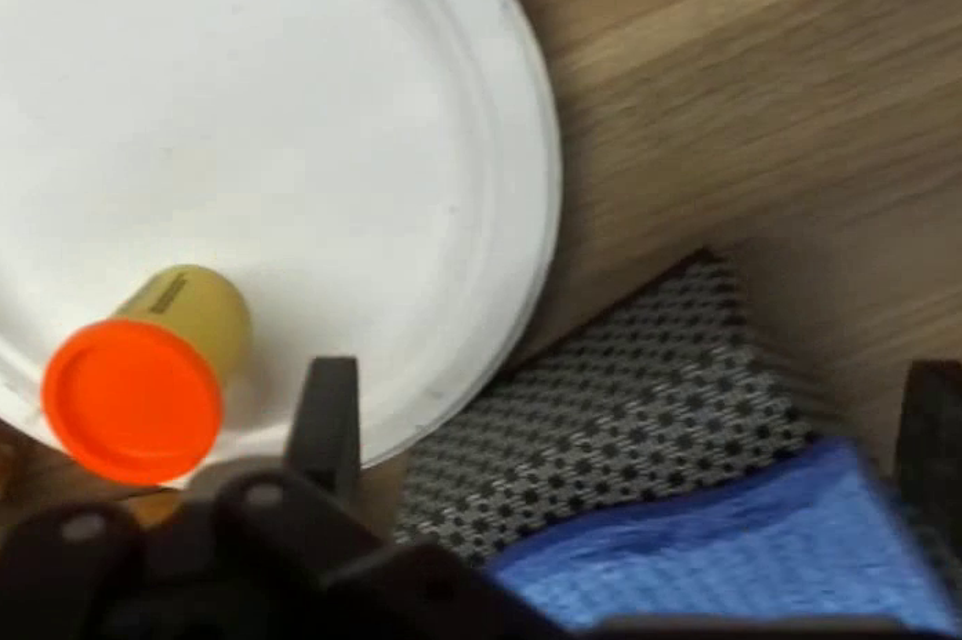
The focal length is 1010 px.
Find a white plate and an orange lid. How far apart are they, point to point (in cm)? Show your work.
White plate: pixel (170, 53), depth: about 29.1 cm
Orange lid: pixel (134, 391), depth: about 27.7 cm
Offset across the image: about 9.6 cm
Depth offset = 29.1 - 27.7 = 1.4 cm
Distance = sqrt(offset across the image^2 + depth offset^2) = sqrt(9.6^2 + 1.4^2) = 9.7 cm
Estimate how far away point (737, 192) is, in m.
0.292
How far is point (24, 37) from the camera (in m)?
0.292
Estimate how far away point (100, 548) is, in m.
0.103
